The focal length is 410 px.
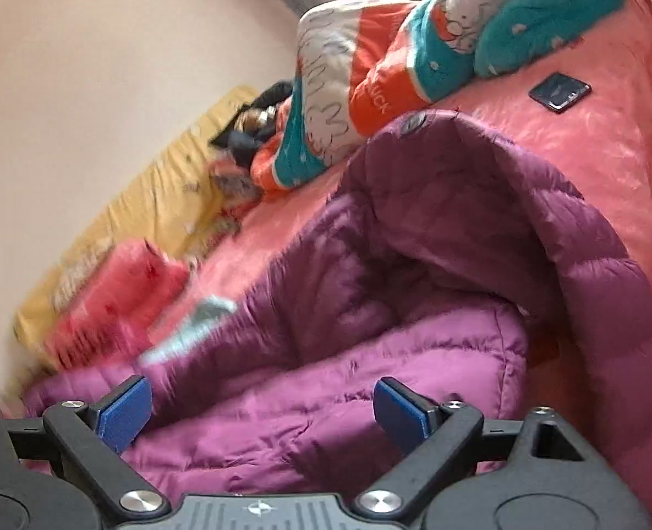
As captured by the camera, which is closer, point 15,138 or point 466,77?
point 466,77

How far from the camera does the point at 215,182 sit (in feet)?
6.116

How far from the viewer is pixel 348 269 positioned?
12.49 inches

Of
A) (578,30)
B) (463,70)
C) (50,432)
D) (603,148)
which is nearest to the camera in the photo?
(50,432)

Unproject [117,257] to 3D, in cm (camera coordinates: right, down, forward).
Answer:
(-74.3, -3.9, 134.5)

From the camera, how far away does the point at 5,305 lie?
1433 millimetres

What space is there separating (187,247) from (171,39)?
48.42 inches

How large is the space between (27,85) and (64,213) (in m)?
0.753

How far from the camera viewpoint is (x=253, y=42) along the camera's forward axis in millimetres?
2186

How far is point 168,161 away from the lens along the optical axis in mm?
1871

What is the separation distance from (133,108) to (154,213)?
59.3 centimetres

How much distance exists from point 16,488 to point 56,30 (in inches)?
97.50

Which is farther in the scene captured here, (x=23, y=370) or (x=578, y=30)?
(x=23, y=370)

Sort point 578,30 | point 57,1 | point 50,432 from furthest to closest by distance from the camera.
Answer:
1. point 57,1
2. point 578,30
3. point 50,432

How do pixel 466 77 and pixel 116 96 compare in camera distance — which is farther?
pixel 116 96

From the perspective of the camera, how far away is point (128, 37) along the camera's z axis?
1826mm

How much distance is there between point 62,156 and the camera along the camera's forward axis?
1632mm

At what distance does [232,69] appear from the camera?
6.911 feet

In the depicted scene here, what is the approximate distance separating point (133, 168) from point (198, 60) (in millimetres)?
741

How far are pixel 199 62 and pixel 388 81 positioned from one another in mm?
1584

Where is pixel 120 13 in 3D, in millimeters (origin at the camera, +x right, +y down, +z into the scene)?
(-1103, -1465, 1802)

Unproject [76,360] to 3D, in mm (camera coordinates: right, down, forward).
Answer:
(-824, 306, 1162)

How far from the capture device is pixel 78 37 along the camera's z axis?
5.518 feet
